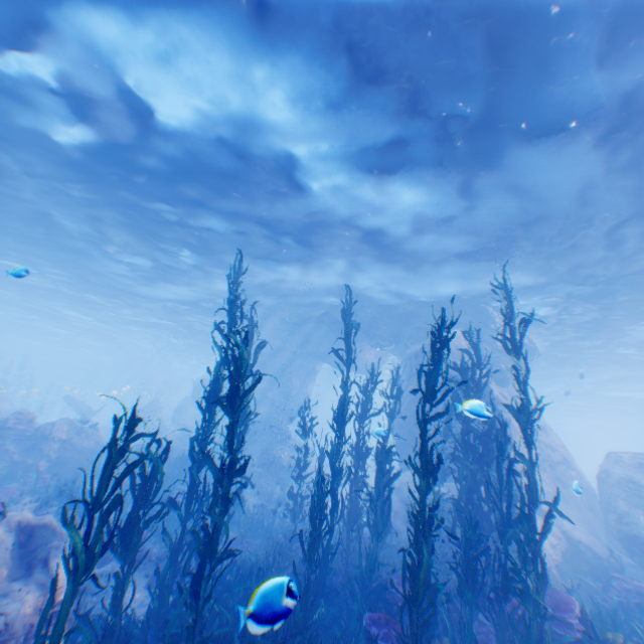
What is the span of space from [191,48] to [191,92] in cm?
118

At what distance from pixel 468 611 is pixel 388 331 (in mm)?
15329

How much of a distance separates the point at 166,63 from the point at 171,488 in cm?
1541

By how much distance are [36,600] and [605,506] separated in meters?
18.4

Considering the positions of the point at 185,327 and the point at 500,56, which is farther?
the point at 185,327

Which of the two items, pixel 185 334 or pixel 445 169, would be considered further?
pixel 185 334

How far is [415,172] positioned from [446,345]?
715cm

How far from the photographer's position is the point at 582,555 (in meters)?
10.8

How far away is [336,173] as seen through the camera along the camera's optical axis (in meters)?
11.0

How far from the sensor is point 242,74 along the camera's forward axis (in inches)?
327

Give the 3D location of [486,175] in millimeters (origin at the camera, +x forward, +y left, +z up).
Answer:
(10234, -5229, 4653)

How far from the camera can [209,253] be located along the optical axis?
17.6 metres

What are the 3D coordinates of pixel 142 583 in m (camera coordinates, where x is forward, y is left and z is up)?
(9.43, 5.26, -7.65)

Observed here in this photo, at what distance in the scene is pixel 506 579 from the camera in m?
5.88

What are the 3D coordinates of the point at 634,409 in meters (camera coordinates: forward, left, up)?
(41.44, -40.21, -11.20)

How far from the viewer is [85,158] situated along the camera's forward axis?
12.0m

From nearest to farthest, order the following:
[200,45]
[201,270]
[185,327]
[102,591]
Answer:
[200,45] → [102,591] → [201,270] → [185,327]

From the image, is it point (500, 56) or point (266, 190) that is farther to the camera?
point (266, 190)

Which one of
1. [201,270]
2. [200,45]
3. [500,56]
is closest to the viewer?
[500,56]

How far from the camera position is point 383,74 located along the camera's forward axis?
25.7ft

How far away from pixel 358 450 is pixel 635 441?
10247 cm

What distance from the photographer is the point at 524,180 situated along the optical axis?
10211mm

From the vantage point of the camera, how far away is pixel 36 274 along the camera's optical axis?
80.6 feet
